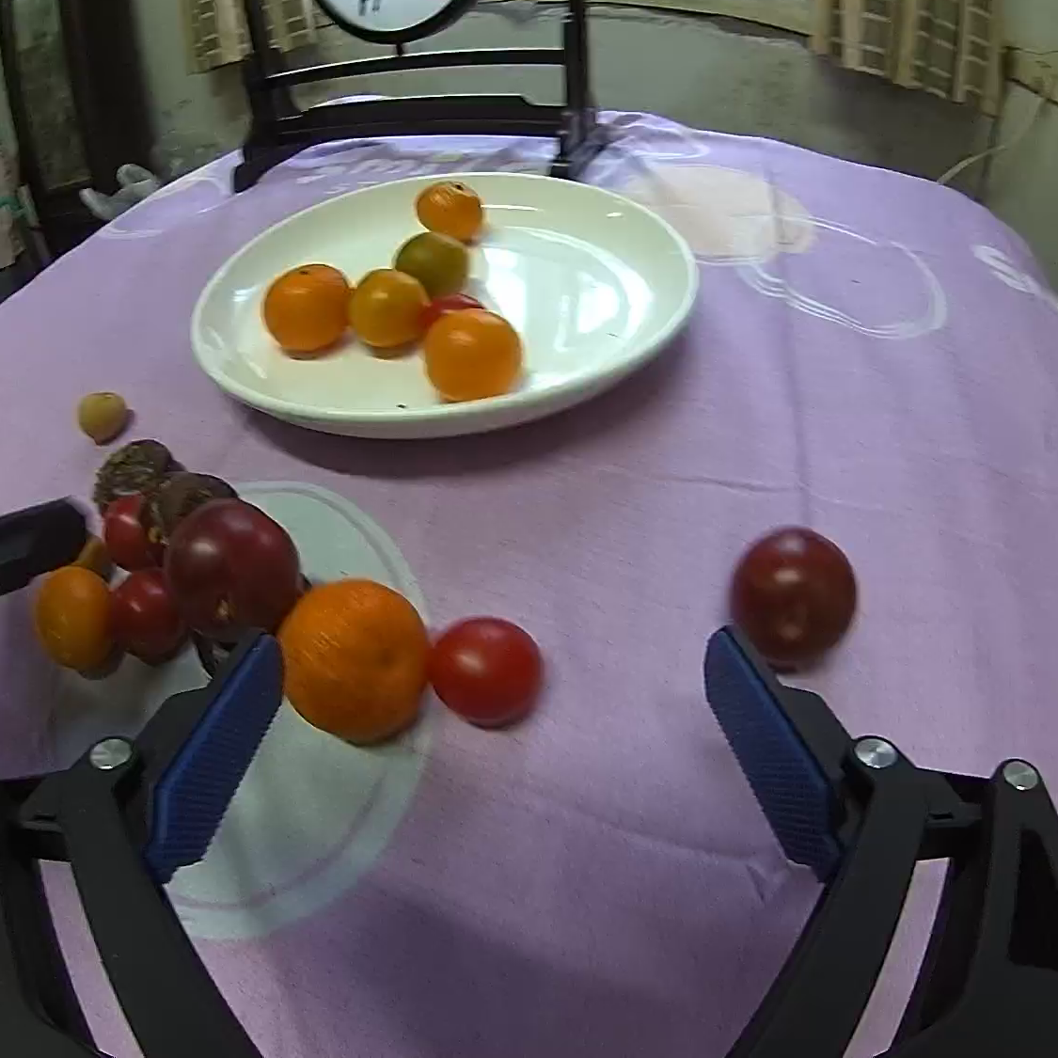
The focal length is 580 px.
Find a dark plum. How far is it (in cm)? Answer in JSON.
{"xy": [231, 561], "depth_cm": 13.5}
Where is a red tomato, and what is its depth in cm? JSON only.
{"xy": [483, 671], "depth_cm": 14.3}
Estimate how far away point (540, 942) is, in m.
0.112
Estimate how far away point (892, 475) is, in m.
0.202
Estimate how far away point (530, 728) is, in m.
0.155
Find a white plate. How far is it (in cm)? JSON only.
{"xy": [587, 249], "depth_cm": 32.0}
